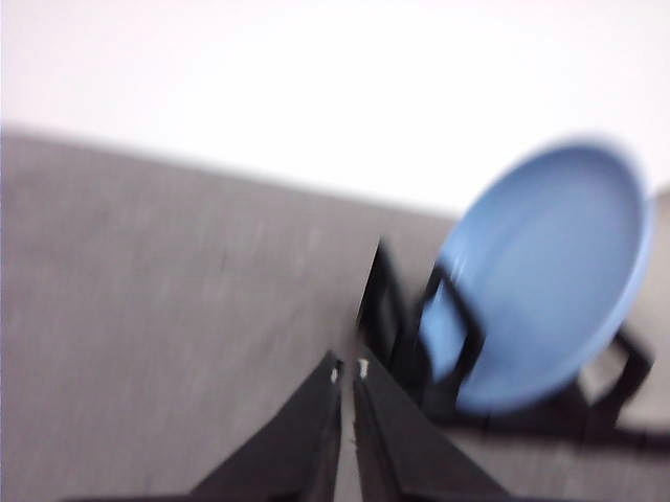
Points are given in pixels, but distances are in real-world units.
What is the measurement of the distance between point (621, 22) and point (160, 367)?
0.725 meters

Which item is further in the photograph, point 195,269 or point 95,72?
point 95,72

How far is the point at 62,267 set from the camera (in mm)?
371

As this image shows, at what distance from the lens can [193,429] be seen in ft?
0.879

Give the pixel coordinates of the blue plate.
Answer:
(545, 277)

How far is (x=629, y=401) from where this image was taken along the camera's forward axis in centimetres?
34.7

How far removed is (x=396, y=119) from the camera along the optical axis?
0.708 meters

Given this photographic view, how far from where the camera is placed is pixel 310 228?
0.544 m

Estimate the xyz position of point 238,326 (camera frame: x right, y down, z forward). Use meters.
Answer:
(-0.083, 0.057, 0.356)

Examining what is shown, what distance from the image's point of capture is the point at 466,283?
0.419 metres

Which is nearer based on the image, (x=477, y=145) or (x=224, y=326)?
(x=224, y=326)

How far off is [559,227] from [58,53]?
660 millimetres

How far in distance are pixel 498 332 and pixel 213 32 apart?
0.539m

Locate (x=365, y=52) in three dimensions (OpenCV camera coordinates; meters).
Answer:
(0.024, -0.274, 0.662)

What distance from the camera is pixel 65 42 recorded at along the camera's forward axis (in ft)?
2.068

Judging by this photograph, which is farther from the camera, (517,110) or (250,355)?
(517,110)

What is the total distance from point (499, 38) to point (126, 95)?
1.723ft

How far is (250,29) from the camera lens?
640 mm
